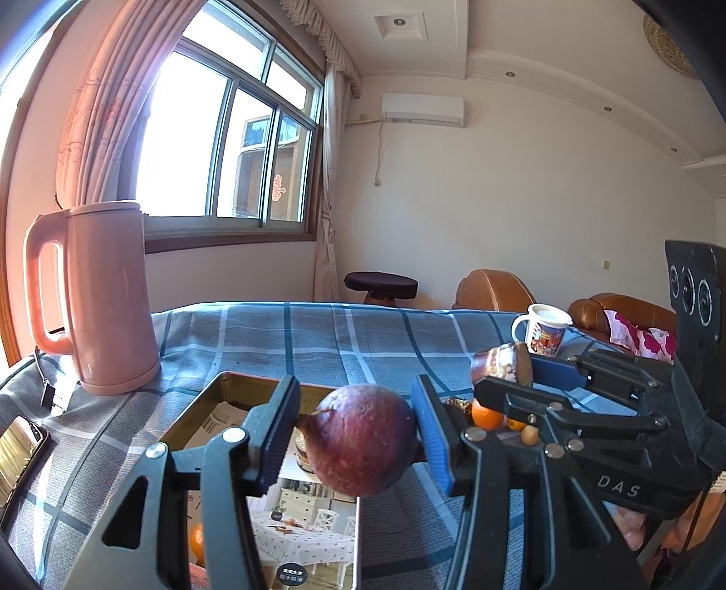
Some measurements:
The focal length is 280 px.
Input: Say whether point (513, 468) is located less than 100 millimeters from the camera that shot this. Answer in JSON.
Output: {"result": true}
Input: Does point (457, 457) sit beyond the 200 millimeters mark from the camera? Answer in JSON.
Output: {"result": false}
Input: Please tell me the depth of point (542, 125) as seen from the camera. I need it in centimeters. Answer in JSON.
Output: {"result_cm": 181.1}
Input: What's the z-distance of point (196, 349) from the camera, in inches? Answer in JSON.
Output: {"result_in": 14.1}
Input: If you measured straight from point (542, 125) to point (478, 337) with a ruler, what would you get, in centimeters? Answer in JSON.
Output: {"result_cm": 281.9}
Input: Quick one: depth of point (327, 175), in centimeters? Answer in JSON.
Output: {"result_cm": 222.5}
